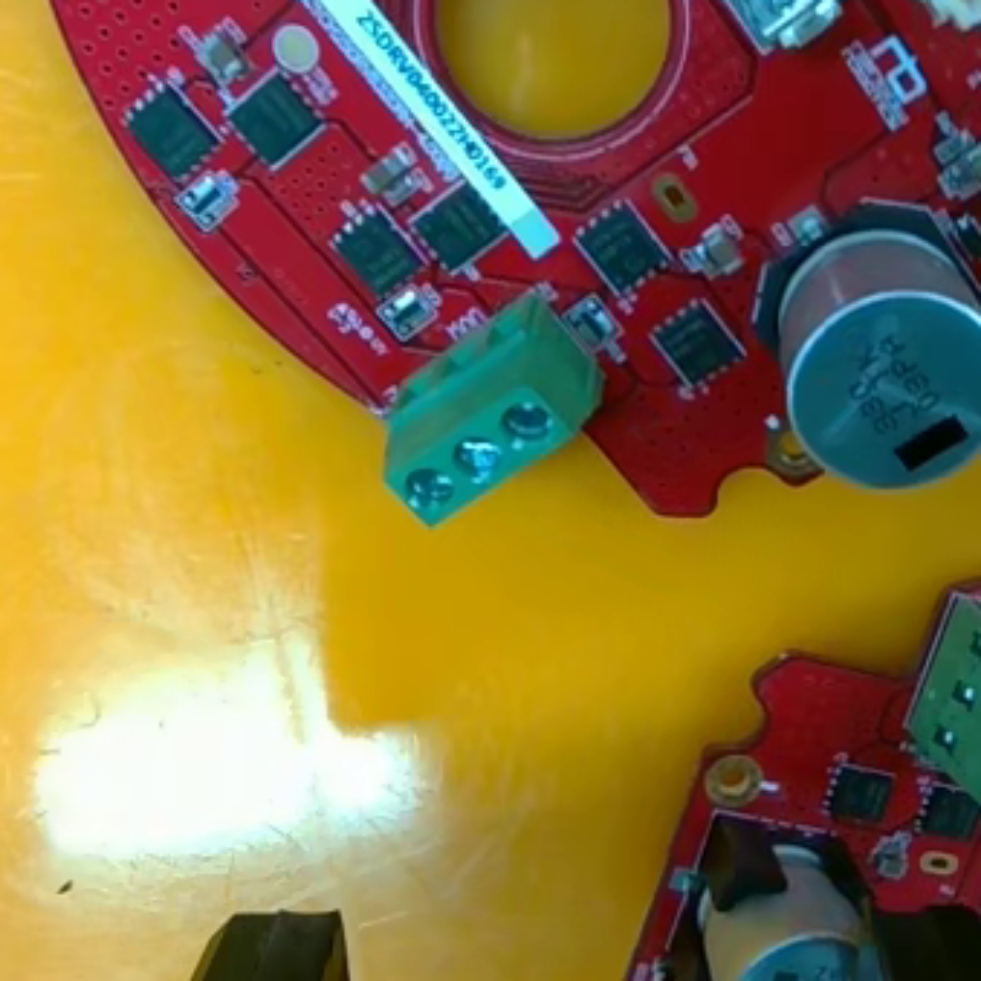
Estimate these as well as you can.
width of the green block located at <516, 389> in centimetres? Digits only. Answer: 1.9
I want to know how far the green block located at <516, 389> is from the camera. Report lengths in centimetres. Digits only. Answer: 8.6
